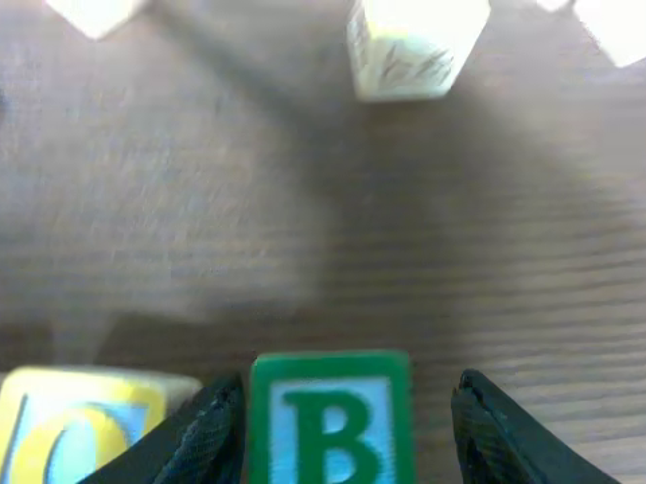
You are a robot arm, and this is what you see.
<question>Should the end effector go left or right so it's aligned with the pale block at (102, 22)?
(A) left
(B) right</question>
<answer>(A)</answer>
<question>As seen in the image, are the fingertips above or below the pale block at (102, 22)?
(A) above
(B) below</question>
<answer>(B)</answer>
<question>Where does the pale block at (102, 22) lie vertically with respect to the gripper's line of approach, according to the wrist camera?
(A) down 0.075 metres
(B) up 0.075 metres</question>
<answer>(B)</answer>
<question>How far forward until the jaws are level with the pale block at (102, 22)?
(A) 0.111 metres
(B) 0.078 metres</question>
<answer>(B)</answer>
